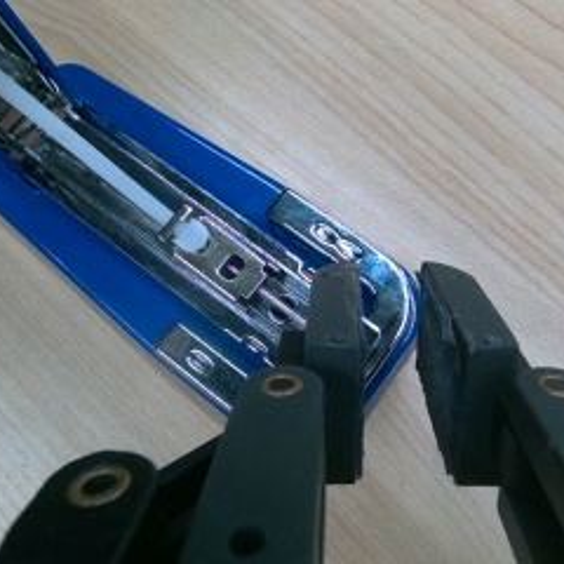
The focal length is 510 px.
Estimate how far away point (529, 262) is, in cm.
14.8
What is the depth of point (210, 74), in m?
0.168
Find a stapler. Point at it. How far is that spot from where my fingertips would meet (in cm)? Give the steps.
Where the fingertips would meet: at (389, 311), depth ≈ 11.2 cm
Stapler: at (193, 245), depth ≈ 13.1 cm
Ahead = object depth - fingertip depth = 13.1 - 11.2 = 1.9 cm
Right of the fingertips ≈ -4.9 cm
Down from the fingertips ≈ -1.6 cm
Distance = √(ahead² + right² + down²) = √(1.9² + (-4.9)² + (-1.6)²) = 5.5 cm
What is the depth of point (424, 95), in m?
0.167
